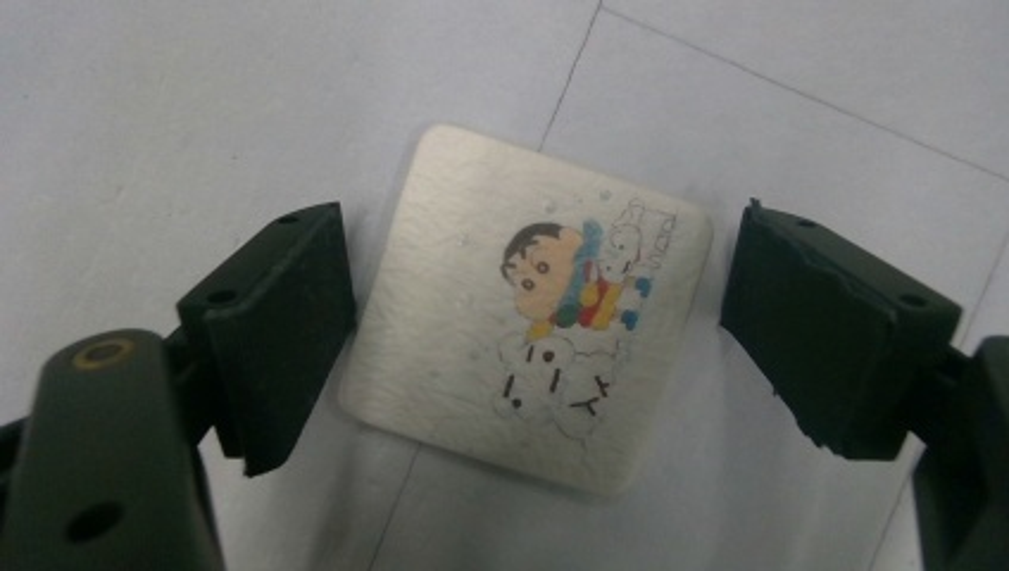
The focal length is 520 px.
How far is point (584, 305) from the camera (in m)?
0.095
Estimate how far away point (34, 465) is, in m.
0.047
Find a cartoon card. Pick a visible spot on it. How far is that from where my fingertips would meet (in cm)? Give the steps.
Where the fingertips would meet: at (527, 263), depth ~ 10.8 cm
Cartoon card: at (512, 362), depth ~ 9.5 cm
Forward = object depth - fingertip depth = 9.5 - 10.8 = -1.3 cm
Right of the fingertips ~ -0.3 cm
Down from the fingertips ~ 1.9 cm
Straight-line distance = sqrt(forward**2 + right**2 + down**2) = sqrt((-1.3)**2 + (-0.3)**2 + 1.9**2) = 2.3 cm
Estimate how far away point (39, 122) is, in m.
0.097
